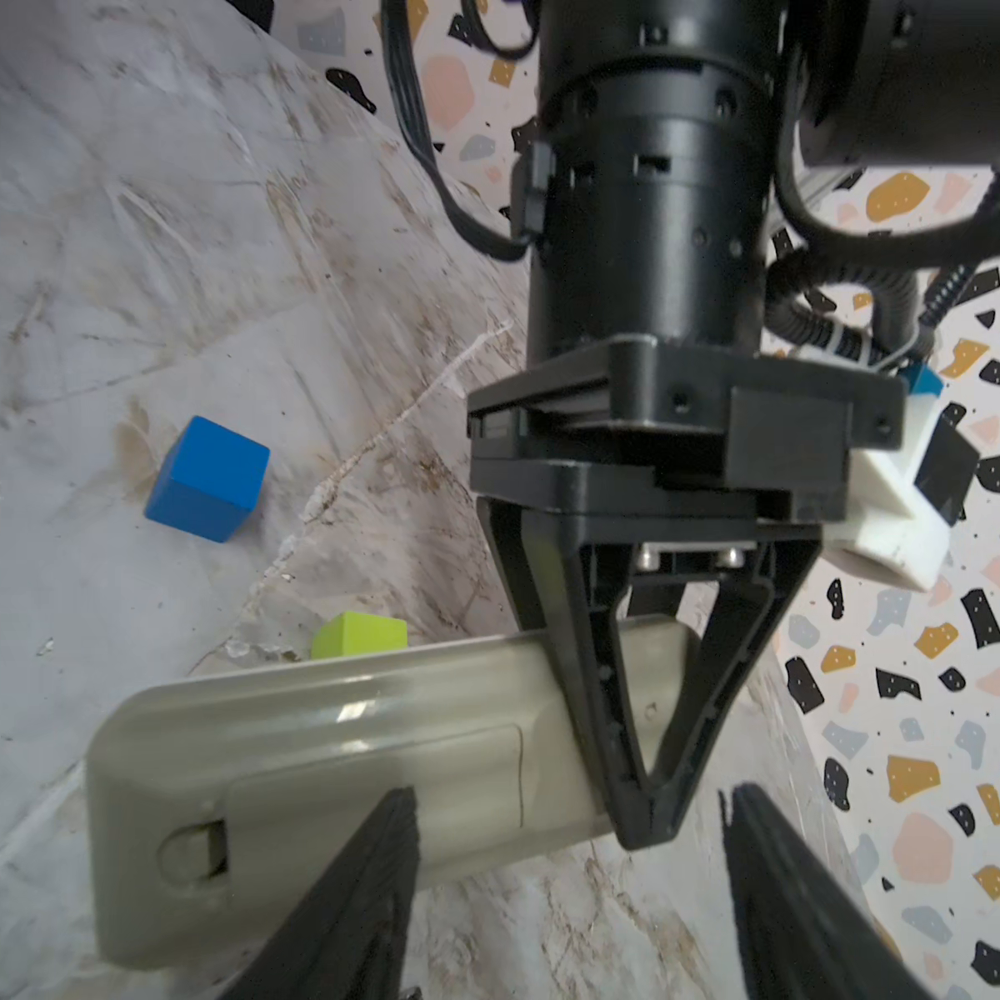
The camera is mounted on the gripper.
Question: Reading the picture downward from its upper edge, which comes last, the green cube near x=357, y=633 or the blue cube near x=212, y=473?
Answer: the green cube

Question: If a banner gradually covered the image from the top down, which of the green cube near x=357, y=633 or the blue cube near x=212, y=473 would be hidden first?
Answer: the blue cube

Question: To push the blue cube near x=212, y=473 aside, should the gripper travel along the left or right part of the frame?
Answer: left

